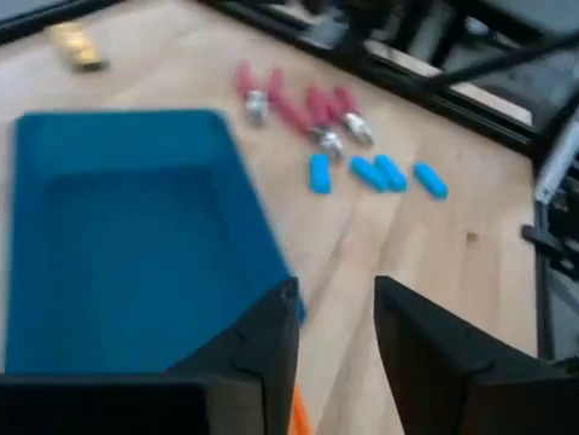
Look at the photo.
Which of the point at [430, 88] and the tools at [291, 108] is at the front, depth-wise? That would be the tools at [291, 108].
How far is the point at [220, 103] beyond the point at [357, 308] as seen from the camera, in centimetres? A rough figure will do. Just about 15 centimetres.
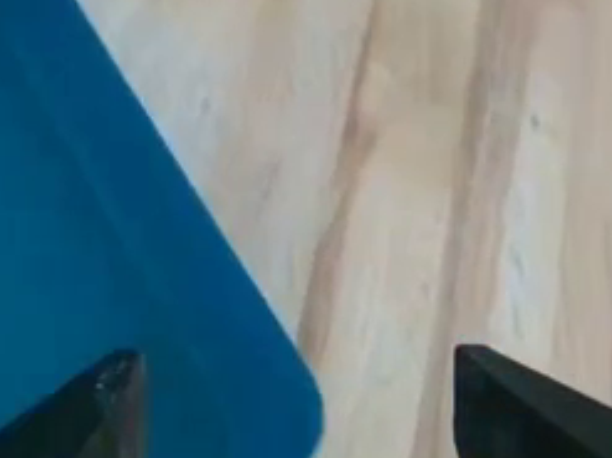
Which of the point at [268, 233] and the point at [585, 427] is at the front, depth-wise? That would be the point at [585, 427].
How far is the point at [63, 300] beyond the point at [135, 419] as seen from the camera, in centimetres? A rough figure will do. Just about 18 centimetres.
